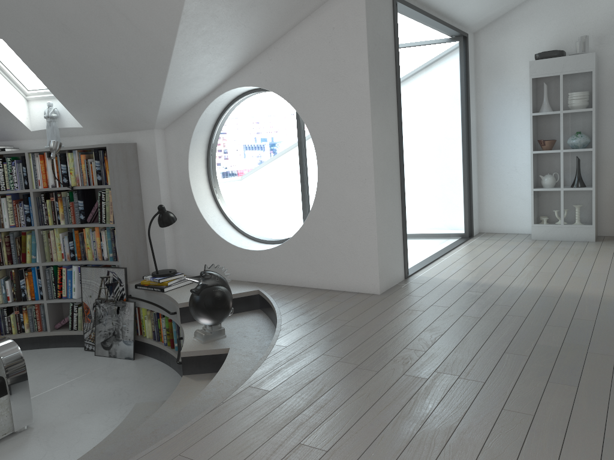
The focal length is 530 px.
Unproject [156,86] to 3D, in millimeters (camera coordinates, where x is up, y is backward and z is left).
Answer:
(1057, -4401, 1249)

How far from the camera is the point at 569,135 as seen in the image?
25.5m

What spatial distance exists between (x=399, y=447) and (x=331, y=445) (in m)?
0.27

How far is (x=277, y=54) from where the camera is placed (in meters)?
4.44

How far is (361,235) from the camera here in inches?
167

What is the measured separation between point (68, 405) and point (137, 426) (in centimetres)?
110

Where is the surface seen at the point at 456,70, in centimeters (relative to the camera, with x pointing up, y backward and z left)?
(733, -2707, -762)

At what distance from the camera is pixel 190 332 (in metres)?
4.14

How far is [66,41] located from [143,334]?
2.73 m

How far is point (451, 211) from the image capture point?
27648mm

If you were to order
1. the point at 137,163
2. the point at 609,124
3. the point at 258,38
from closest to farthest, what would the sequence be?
the point at 258,38, the point at 137,163, the point at 609,124

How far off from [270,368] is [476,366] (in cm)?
110

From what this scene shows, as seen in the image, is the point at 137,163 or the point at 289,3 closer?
the point at 289,3

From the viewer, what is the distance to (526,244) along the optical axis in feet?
19.1

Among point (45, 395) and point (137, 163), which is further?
point (137, 163)

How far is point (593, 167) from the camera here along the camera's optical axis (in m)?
5.63

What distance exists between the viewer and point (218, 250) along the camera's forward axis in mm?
5098

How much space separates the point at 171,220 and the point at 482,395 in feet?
10.9

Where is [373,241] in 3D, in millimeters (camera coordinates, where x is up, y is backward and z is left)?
(-218, -4195, -528)

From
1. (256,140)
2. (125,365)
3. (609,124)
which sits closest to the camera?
(125,365)

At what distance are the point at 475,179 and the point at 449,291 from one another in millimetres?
2789

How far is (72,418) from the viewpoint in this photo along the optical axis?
3964mm

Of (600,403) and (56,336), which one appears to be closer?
(600,403)
